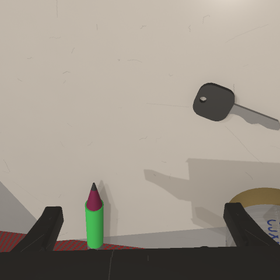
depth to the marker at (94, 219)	23.1cm
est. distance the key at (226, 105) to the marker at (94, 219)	14.9cm
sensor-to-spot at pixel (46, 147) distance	21.7cm
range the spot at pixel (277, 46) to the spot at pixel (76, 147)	14.9cm
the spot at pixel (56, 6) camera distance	14.7cm
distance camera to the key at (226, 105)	15.1cm
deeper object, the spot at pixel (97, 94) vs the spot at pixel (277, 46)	the spot at pixel (97, 94)
